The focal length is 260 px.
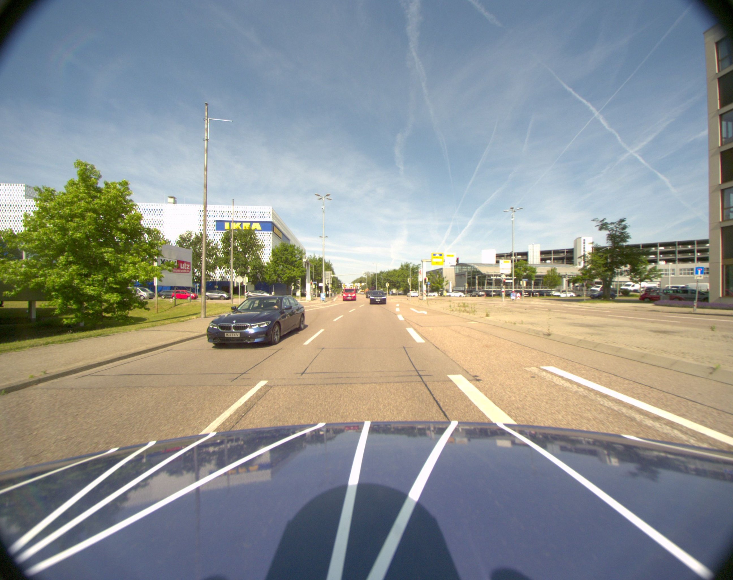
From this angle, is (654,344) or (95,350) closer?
(654,344)

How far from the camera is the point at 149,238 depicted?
14350mm

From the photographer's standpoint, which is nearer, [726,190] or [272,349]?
[272,349]

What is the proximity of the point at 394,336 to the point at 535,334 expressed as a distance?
4.56 meters

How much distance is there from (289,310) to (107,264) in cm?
1322

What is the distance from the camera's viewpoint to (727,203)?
81.2ft

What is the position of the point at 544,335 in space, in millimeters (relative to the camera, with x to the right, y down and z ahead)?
(5473, 1322, 7978)

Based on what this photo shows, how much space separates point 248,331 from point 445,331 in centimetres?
697

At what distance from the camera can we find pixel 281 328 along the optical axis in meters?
8.10

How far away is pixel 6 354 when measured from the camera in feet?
20.4

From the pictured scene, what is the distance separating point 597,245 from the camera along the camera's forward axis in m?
36.6

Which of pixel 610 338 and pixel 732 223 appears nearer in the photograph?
pixel 610 338

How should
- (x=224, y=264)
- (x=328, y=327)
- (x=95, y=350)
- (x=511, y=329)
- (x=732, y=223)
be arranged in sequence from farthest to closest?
1. (x=224, y=264)
2. (x=732, y=223)
3. (x=328, y=327)
4. (x=511, y=329)
5. (x=95, y=350)

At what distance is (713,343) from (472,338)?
5625mm

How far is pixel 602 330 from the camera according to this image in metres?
8.66

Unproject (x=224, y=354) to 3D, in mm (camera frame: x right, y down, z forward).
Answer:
(-3938, 1669, 7044)

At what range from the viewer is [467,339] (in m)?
8.32

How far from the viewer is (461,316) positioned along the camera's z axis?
14.4m

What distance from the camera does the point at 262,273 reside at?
237 feet

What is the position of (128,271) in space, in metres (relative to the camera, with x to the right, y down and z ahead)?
(-11.65, -1.05, 12.54)

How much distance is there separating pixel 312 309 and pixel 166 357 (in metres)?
15.9

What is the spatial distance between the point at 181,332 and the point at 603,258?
4925 cm

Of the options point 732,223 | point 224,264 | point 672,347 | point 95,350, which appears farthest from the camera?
point 224,264
